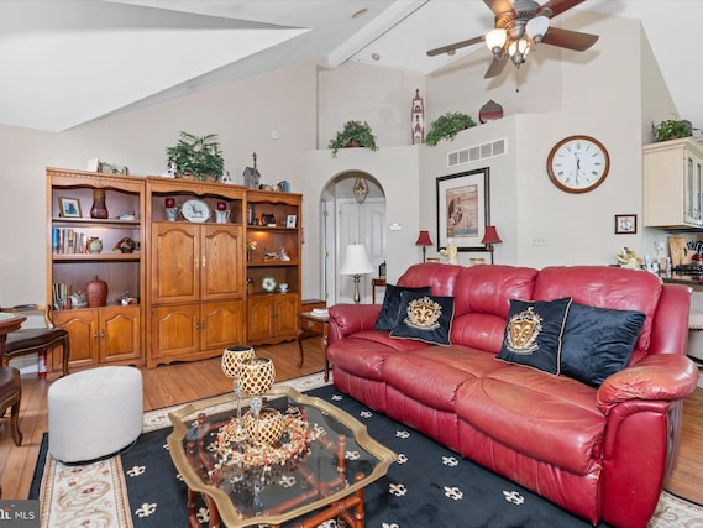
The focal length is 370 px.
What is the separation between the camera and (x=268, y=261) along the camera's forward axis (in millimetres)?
4783

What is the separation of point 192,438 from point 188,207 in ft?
10.5

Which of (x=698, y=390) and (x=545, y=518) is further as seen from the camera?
(x=698, y=390)

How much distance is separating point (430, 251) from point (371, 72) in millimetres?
2946

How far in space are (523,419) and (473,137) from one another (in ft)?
12.5

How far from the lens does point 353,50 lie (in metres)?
5.25

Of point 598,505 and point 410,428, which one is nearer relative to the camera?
point 598,505

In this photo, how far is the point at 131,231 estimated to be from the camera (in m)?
4.11

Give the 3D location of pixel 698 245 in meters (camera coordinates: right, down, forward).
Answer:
(5.35, -0.28, 5.72)

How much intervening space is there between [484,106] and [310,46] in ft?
7.75

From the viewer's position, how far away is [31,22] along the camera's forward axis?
269cm

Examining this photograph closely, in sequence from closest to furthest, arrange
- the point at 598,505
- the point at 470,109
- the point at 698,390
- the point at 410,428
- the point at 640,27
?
1. the point at 598,505
2. the point at 410,428
3. the point at 698,390
4. the point at 640,27
5. the point at 470,109

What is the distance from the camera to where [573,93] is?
13.7 feet

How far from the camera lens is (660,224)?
388 cm

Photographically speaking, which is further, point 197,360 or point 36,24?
point 197,360

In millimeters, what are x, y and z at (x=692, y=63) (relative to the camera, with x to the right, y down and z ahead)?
(4065, -2386, 4428)

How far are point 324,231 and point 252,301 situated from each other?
85.2 inches

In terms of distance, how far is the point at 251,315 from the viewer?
4.55 meters

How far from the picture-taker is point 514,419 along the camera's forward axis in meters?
1.73

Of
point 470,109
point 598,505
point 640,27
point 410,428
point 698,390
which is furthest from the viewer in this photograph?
point 470,109

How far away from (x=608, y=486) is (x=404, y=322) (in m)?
1.61

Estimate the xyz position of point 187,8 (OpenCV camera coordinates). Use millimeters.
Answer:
(-1196, -1860, 2682)

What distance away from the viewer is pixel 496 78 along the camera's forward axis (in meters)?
4.93
